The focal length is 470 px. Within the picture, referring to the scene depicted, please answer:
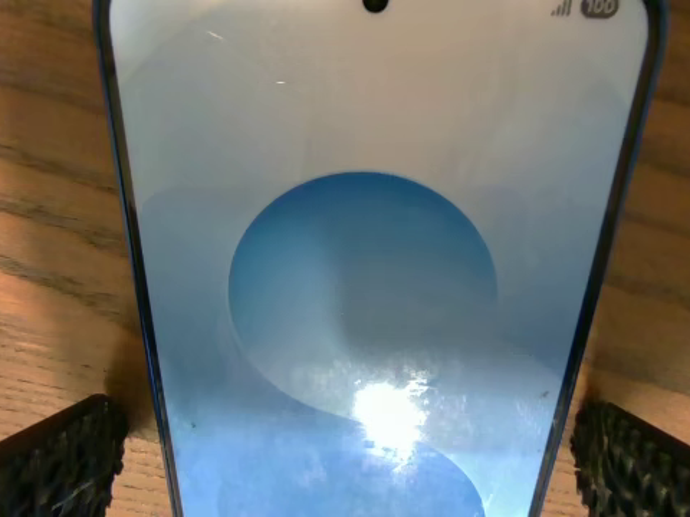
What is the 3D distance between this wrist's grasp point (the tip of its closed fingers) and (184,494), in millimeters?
36

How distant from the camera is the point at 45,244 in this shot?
0.272 ft

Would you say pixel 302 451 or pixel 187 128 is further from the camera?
pixel 302 451

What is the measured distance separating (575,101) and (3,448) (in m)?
0.097

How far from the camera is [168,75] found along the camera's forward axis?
2.56 inches

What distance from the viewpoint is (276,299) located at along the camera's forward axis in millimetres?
77

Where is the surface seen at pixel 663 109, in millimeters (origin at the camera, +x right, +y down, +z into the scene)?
(50, -23, 71)

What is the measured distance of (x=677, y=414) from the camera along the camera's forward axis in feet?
0.306

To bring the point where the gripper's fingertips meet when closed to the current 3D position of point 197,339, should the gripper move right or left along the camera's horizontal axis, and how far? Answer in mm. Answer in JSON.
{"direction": "left", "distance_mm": 26}

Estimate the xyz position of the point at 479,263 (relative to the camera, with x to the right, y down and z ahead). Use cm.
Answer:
(2.1, 0.1, 7.3)

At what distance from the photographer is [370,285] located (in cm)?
7.5

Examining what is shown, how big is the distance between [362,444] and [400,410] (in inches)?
0.41

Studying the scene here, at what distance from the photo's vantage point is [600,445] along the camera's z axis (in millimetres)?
86

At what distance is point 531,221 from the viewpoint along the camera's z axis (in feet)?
0.232

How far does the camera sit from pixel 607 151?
0.219 ft

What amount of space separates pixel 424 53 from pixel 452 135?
1.2 centimetres

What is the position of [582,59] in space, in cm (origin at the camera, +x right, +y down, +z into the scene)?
(3.2, -2.7, 6.2)

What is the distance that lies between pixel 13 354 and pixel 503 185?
0.317 feet

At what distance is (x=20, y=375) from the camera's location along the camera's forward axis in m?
0.094

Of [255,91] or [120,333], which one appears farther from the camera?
[120,333]

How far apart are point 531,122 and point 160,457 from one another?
98 mm

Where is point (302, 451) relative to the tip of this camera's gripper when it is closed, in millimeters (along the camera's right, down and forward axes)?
(-9, 3, -7)

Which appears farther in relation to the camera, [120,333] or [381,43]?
[120,333]

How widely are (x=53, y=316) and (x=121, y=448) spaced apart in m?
0.031
